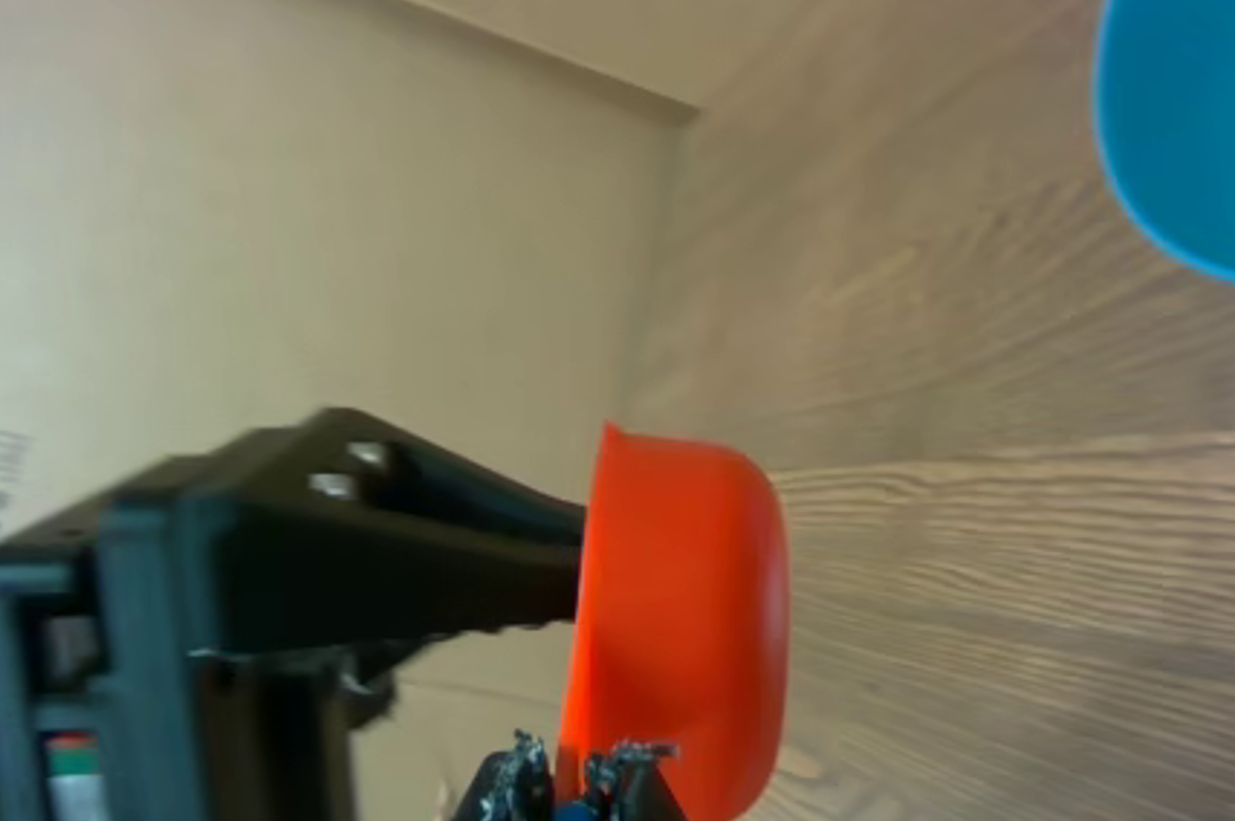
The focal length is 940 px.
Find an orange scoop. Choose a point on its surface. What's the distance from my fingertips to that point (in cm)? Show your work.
Where the fingertips would meet: pixel (597, 806), depth ≈ 9.5 cm
Orange scoop: pixel (681, 622), depth ≈ 12.3 cm
Forward = object depth - fingertip depth = 12.3 - 9.5 = 2.8 cm
Right of the fingertips ≈ 1.1 cm
Down from the fingertips ≈ -1.4 cm
Total distance = √(forward² + right² + down²) = √(2.8² + 1.1² + (-1.4)²) = 3.3 cm
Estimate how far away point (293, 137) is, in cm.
84.8
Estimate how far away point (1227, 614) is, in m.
0.30
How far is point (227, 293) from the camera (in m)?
0.84
